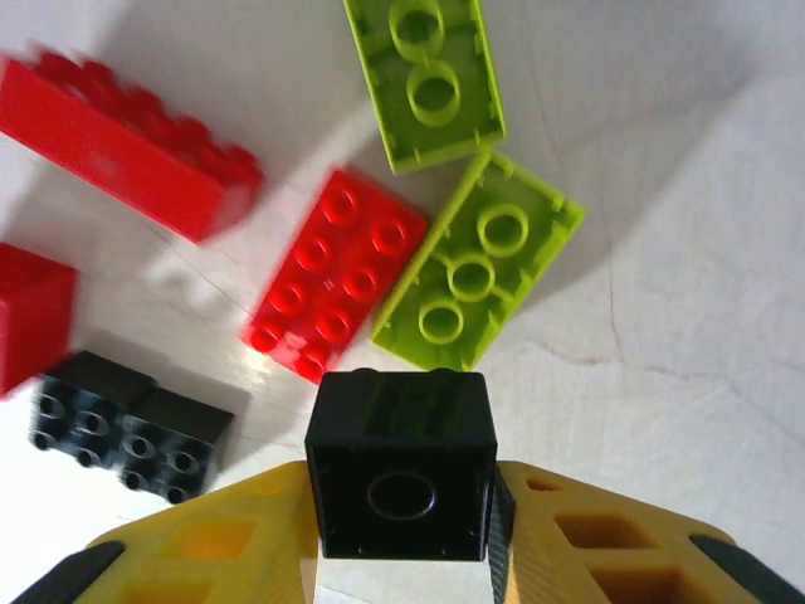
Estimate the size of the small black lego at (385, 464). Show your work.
Actual span ≈ 3.0 cm
Opposite edges: (307, 463), (495, 466)
Span in pixels = √((495 − 307)² + (466 − 463)²) = 188 px
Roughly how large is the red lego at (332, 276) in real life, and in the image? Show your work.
Actual span ≈ 6.3 cm
Opposite edges: (278, 363), (386, 191)
Span in pixels = √((386 − 278)² + (363 − 191)²) = 203 px
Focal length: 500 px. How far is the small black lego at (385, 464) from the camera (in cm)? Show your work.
Depth = focal length × actual span / span in pixels = 500 × 3.0 / 188 = 8.0 cm
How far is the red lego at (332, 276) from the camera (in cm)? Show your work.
Depth = focal length × actual span / span in pixels = 500 × 6.3 / 203 = 15.5 cm
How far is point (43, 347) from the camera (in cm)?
16.9
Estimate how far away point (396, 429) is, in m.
0.081
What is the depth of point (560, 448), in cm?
18.3
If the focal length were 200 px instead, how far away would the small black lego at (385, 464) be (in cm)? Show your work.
Depth = focal length × actual span / span in pixels = 200 × 3.0 / 188 = 3.2 cm
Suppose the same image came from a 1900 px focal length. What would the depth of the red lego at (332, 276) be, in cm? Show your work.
Depth = focal length × actual span / span in pixels = 1900 × 6.3 / 203 = 59.0 cm
